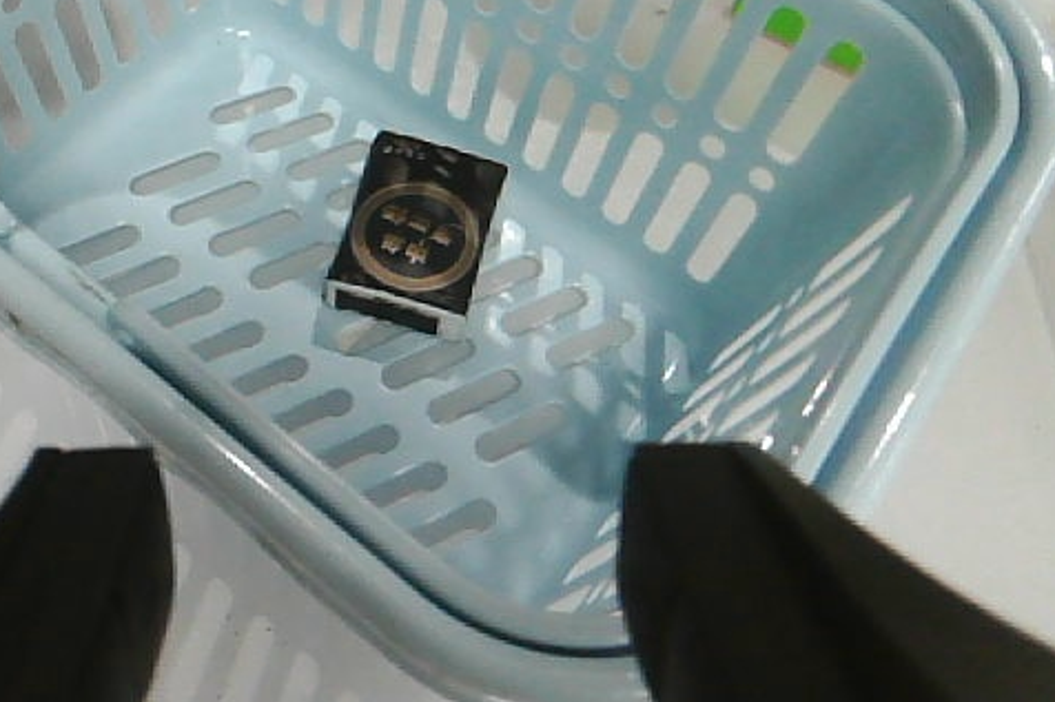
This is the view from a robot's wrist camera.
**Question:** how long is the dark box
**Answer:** around 72 millimeters

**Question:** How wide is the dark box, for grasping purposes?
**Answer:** around 51 millimeters

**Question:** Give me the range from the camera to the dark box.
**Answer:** around 417 millimeters

